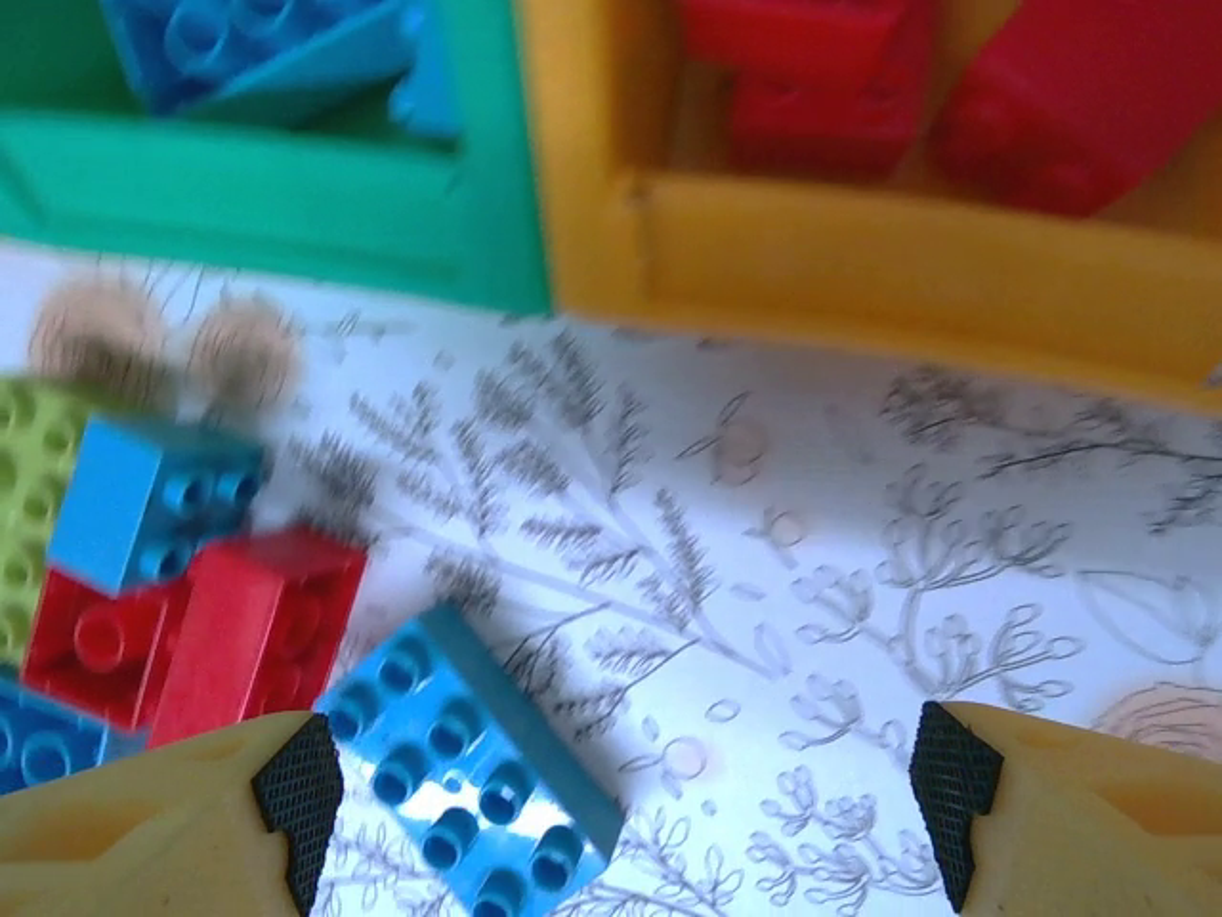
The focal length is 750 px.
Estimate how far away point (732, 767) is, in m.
0.159
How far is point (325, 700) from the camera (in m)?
0.155
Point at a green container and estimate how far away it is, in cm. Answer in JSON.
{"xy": [340, 199], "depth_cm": 12.5}
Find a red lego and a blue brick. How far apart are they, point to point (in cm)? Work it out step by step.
Red lego: at (273, 597), depth ~ 14.3 cm
Blue brick: at (499, 807), depth ~ 14.8 cm
Offset across the image ~ 6.1 cm
Depth offset = 14.8 - 14.3 = 0.5 cm
Total distance = sqrt(offset across the image**2 + depth offset**2) = sqrt(6.1**2 + 0.5**2) = 6.1 cm
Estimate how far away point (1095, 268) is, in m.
0.103
